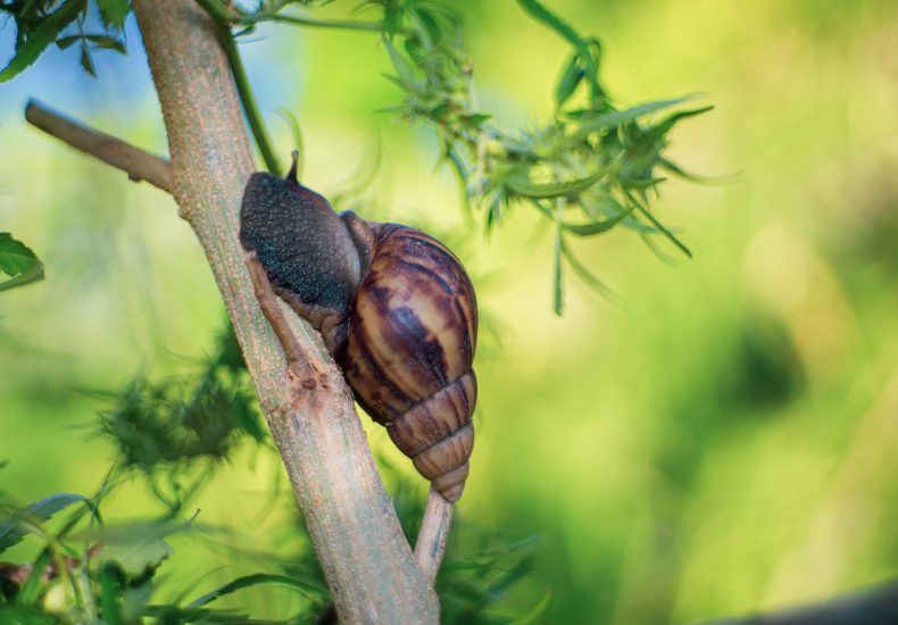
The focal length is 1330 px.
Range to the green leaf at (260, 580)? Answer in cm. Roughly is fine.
35
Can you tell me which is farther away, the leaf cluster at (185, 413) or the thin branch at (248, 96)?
leaf cluster
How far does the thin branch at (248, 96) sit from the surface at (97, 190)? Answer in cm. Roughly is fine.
20
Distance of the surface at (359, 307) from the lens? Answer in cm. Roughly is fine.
39
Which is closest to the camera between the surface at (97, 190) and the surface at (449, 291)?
surface at (449, 291)
